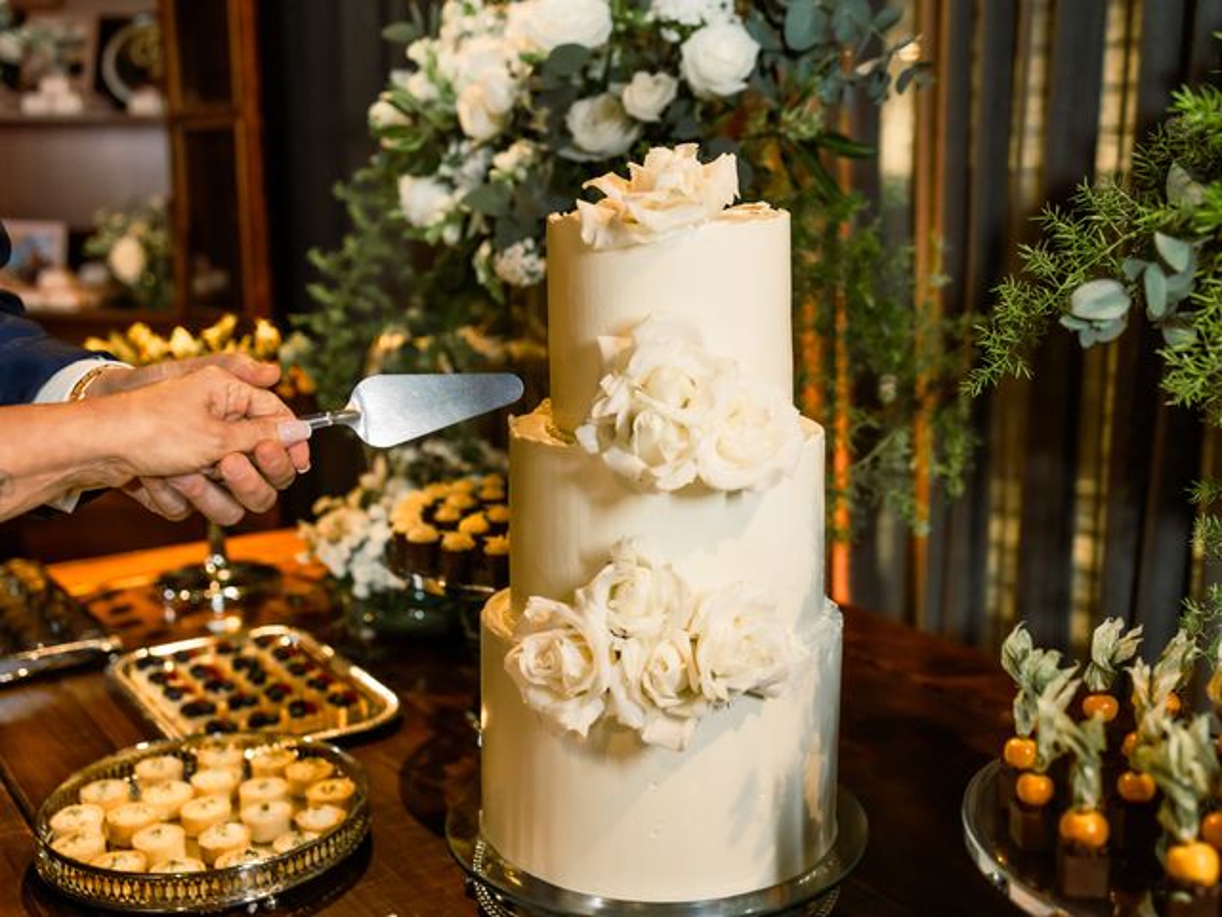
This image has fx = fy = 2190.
distance from camera to the three-tier wedding cake? No need to be exact.
Along the camera's viewing axis, the three-tier wedding cake is 4 ft out.
Is the breadth of the three-tier wedding cake smaller than 0.4 ft?
Nope.
If I set the floral arrangement near column 646, row 652 beside the round silver tray near column 210, row 879, which one is bigger?
Size-wise, of the floral arrangement near column 646, row 652 and the round silver tray near column 210, row 879, the bigger one is the round silver tray.
Of the two, the floral arrangement near column 646, row 652 and the silver cake server, which is closest to the camera?
Looking at the floral arrangement near column 646, row 652 and the silver cake server, the camera sits closer to the floral arrangement.
